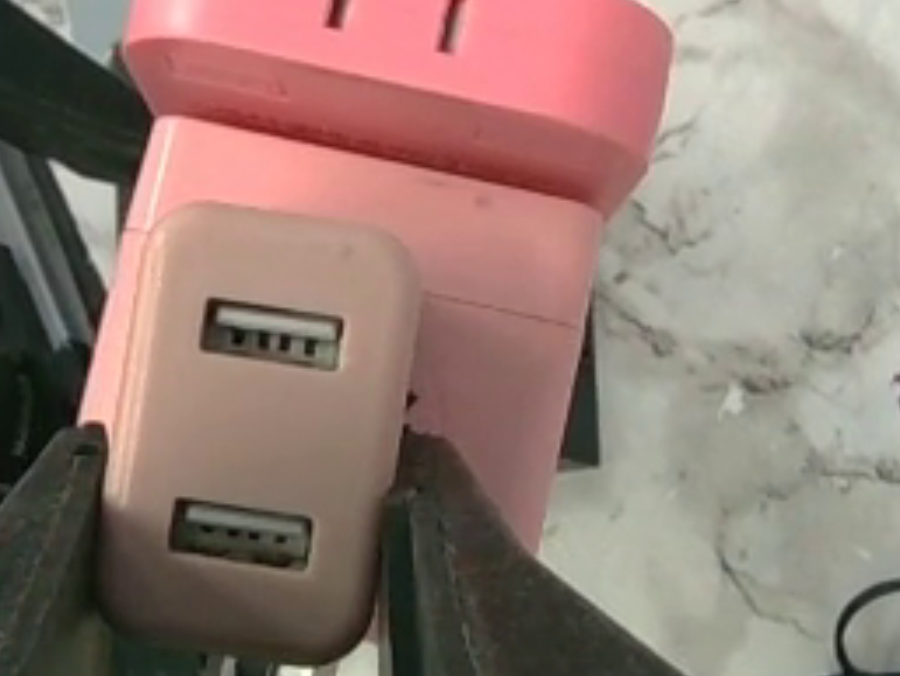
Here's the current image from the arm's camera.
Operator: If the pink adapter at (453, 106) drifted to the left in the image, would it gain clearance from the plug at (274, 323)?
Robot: no
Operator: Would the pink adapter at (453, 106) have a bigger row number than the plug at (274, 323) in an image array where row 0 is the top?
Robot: no
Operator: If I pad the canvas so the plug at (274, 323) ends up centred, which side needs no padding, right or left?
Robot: right
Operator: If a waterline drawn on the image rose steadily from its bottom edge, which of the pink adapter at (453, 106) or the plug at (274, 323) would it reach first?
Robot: the plug
